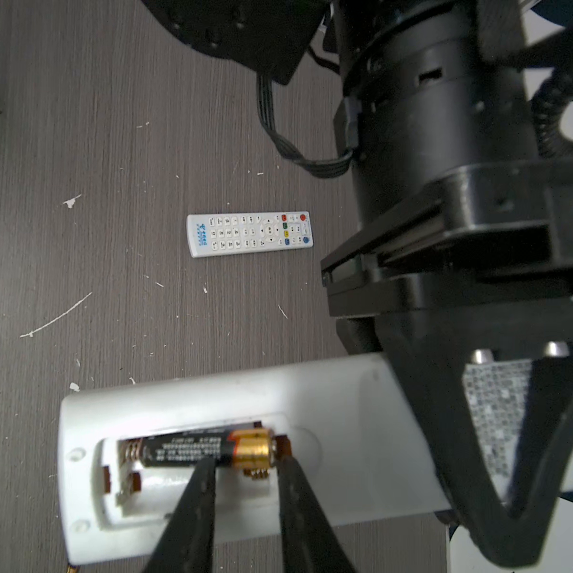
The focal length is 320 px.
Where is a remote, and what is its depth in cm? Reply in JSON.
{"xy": [230, 233], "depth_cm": 41.2}
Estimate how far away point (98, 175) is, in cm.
37.6
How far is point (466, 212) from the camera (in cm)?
6.8
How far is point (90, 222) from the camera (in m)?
0.369
